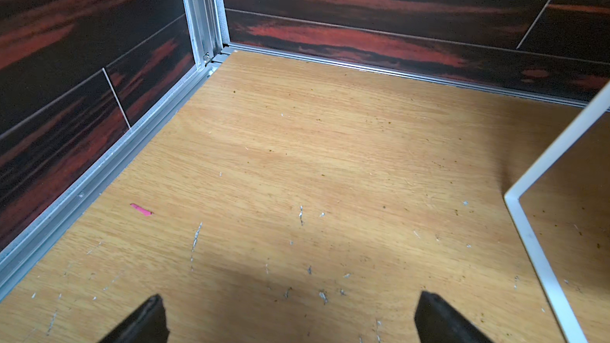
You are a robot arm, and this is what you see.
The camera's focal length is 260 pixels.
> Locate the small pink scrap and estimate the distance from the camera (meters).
column 141, row 209, 0.23 meters
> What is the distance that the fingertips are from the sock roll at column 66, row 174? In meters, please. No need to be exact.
I can't find the sock roll in this picture.
